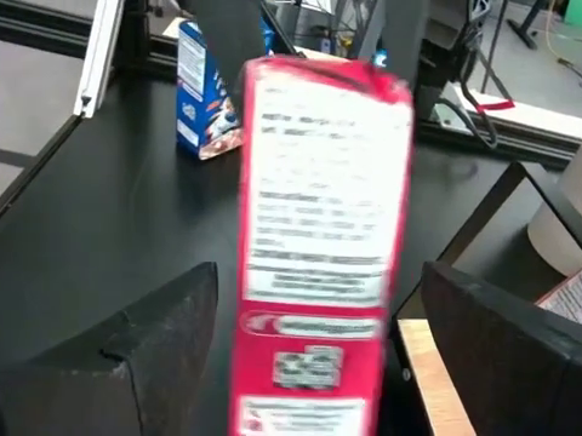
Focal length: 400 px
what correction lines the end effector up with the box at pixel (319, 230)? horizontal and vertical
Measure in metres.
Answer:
0.004 left, then 0.020 up
